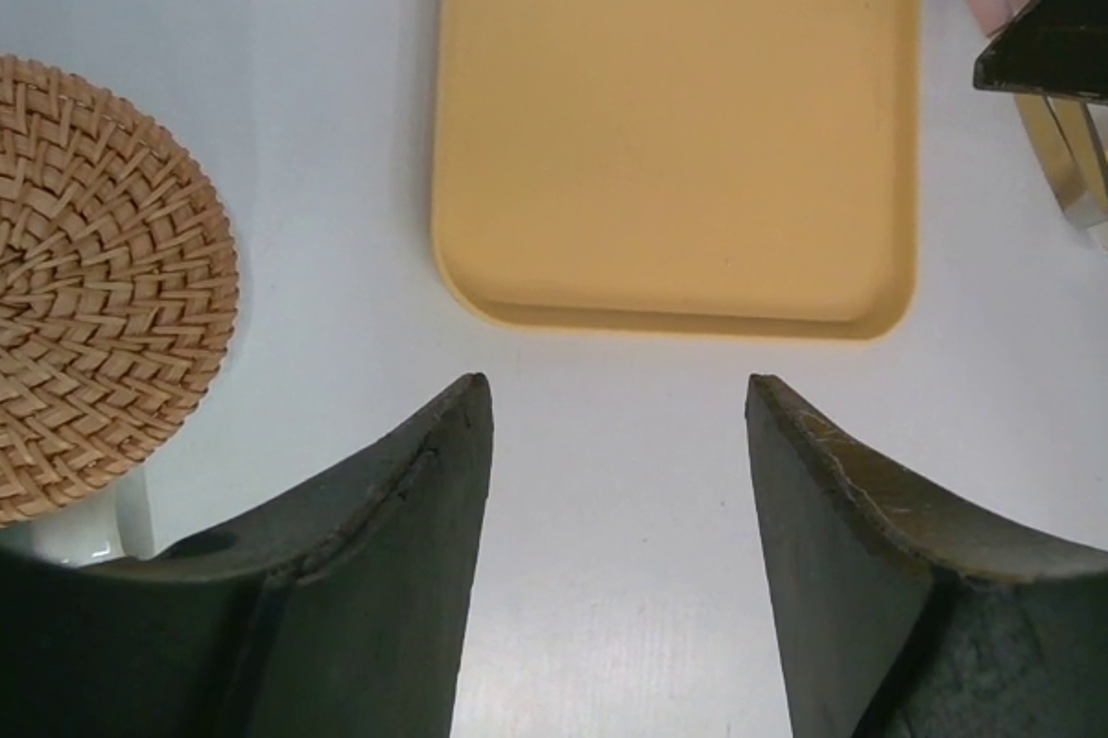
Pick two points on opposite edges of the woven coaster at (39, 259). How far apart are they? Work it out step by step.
Physical span ≈ 9.4 cm
Opposite edges: (39, 65), (39, 513)
Span in pixels = 513 - 65 = 448 px
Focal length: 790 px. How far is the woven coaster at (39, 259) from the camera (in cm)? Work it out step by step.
Distance = focal length * physical span / span in pixels = 790 * 9.4 / 448 = 16.6 cm
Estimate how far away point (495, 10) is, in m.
0.302
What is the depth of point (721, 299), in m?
0.337
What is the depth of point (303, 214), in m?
0.272
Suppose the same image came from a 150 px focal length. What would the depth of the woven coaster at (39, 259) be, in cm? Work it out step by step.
Distance = focal length * physical span / span in pixels = 150 * 9.4 / 448 = 3.1 cm
